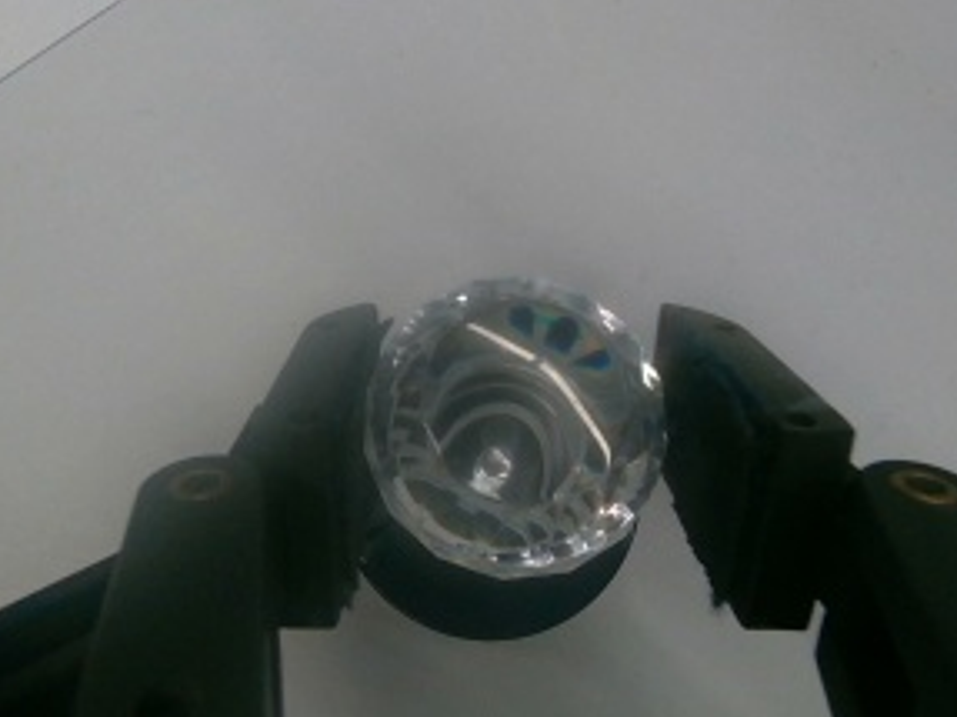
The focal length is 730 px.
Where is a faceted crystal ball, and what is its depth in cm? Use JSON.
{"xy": [515, 435], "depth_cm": 9.0}
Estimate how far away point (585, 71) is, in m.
0.180
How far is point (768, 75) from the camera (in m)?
0.182
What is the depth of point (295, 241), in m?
0.162
